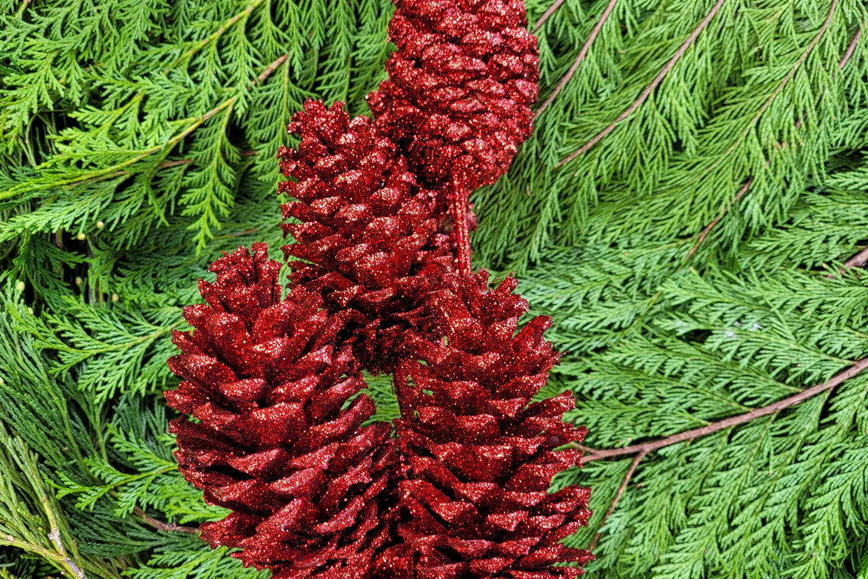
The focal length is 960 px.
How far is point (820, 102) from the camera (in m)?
0.371
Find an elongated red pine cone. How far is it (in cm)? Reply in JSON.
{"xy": [278, 426], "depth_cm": 24.9}
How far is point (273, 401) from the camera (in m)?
0.249
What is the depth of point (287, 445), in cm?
25.2
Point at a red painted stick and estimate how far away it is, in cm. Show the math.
Location: (462, 227)
Edges: (458, 183), (463, 272)
Span in the image = sqrt((463 - 458)**2 + (272 - 183)**2) = 89 px
Physical span ~ 2.8 cm
Distance from the camera = focal length * physical span / span in the image = 960 * 2.8 / 89 = 30.2 cm
